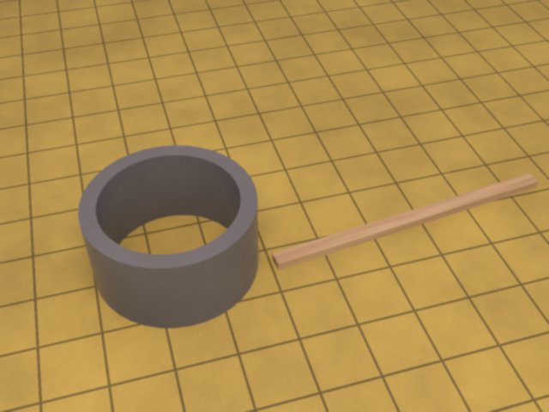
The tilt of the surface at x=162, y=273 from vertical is 0°.
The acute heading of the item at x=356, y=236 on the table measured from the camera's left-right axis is 23°.
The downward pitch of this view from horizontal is 44°.
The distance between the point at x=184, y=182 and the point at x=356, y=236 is 4.2 inches.
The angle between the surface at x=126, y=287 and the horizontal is 90°.
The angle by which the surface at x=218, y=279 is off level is 90°.
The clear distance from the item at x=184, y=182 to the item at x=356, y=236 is 0.3 inches.
